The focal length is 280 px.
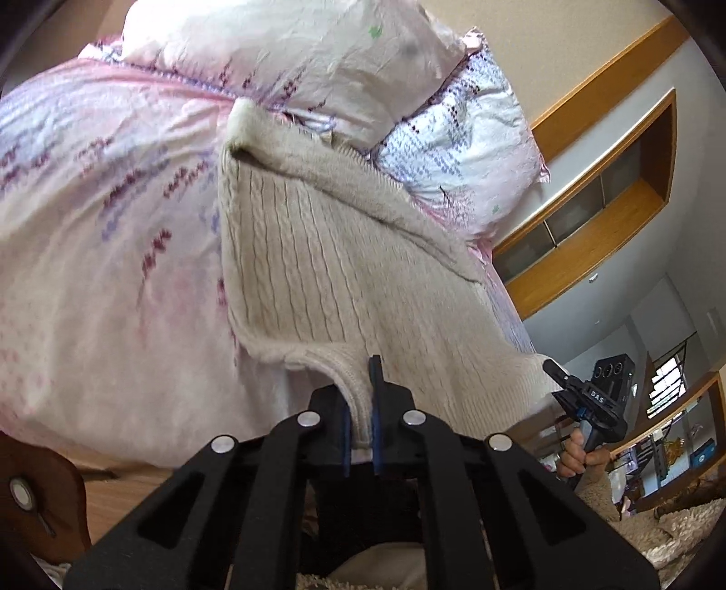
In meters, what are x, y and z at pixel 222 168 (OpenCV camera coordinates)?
(-0.118, -0.109, 0.197)

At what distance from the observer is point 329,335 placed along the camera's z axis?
0.18m

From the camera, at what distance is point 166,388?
99mm

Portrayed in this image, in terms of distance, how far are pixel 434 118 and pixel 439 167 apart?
104 mm

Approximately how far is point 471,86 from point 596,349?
5.33 m

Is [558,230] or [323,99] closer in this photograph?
[323,99]

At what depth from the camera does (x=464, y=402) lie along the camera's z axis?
0.24 meters

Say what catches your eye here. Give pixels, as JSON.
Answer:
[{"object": "pink floral bedspread", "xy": [105, 254]}]

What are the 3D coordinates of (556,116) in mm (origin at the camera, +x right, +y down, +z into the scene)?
(555, -513, 521)

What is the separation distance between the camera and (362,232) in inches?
11.95

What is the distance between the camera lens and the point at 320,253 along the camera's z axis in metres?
0.22

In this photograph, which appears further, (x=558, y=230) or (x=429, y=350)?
(x=558, y=230)

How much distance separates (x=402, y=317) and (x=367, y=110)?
35.2cm

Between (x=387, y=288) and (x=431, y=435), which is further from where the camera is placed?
(x=387, y=288)

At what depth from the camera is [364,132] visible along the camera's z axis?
42.1 centimetres

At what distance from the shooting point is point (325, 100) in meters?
0.34

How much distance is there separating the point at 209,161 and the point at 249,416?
8.62 inches

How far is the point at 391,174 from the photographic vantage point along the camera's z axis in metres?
0.52
